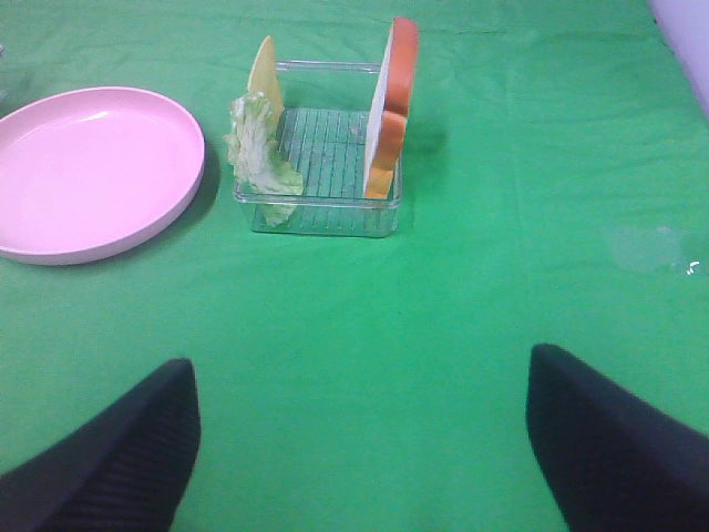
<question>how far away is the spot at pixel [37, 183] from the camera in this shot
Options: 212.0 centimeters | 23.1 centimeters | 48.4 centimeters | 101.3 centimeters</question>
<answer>48.4 centimeters</answer>
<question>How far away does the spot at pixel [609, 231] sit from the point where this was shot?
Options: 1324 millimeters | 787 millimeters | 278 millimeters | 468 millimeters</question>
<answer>468 millimeters</answer>
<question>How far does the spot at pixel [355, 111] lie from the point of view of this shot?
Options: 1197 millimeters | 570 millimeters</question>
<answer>570 millimeters</answer>
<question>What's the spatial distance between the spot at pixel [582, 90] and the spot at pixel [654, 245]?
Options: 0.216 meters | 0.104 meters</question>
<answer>0.216 meters</answer>
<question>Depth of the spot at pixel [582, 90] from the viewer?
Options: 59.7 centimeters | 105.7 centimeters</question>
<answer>59.7 centimeters</answer>
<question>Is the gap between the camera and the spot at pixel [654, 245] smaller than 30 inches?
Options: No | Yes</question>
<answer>Yes</answer>
